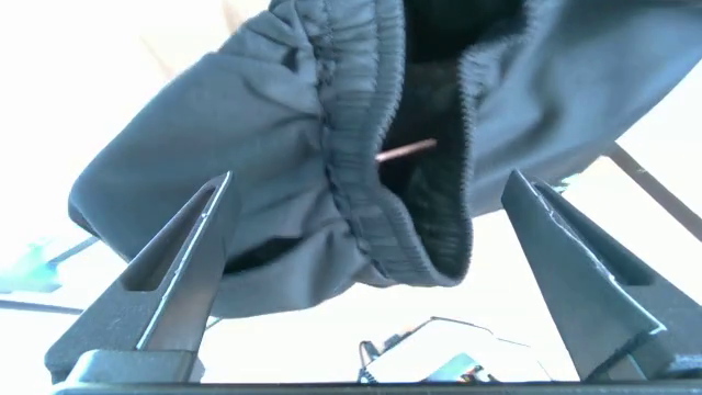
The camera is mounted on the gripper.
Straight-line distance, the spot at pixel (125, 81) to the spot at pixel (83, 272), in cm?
90.9
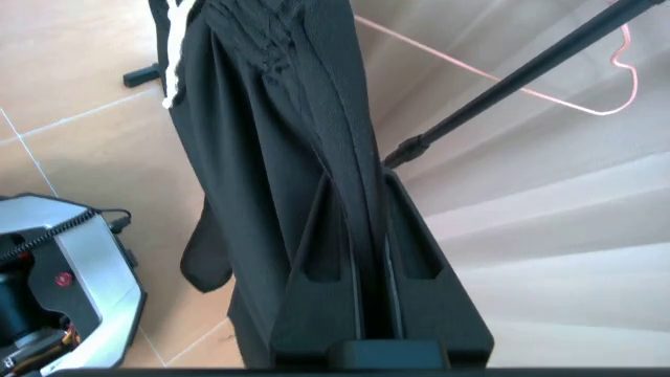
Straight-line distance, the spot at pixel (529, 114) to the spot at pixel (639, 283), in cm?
37.3
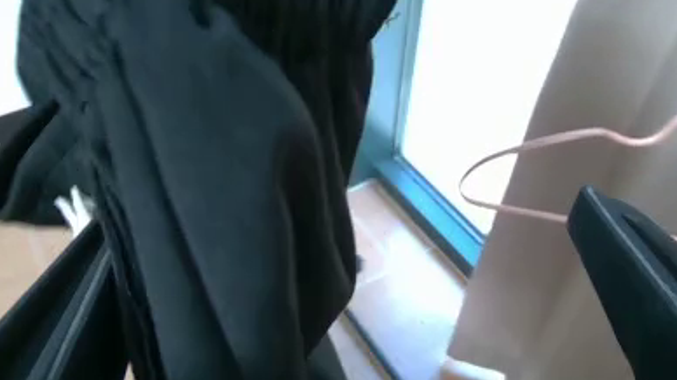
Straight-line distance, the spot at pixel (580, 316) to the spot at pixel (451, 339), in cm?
42.6
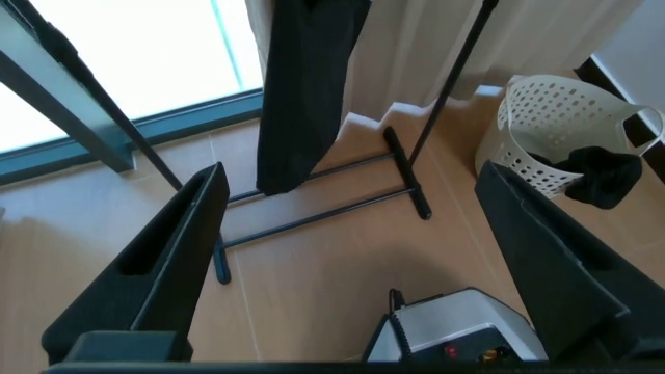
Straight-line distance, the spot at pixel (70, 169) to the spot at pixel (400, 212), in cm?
131.6
